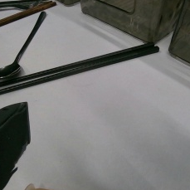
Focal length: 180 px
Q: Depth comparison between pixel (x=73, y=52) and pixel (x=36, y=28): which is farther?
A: Pixel (x=36, y=28)
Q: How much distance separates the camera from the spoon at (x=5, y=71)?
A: 206 mm
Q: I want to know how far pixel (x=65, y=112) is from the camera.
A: 175 mm
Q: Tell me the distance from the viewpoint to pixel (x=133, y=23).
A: 234 mm
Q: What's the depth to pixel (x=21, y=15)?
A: 316 mm
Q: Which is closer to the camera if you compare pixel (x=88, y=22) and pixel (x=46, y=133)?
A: Pixel (x=46, y=133)
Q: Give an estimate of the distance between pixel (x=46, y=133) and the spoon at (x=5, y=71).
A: 96 mm
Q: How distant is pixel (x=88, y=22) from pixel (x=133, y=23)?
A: 81 mm
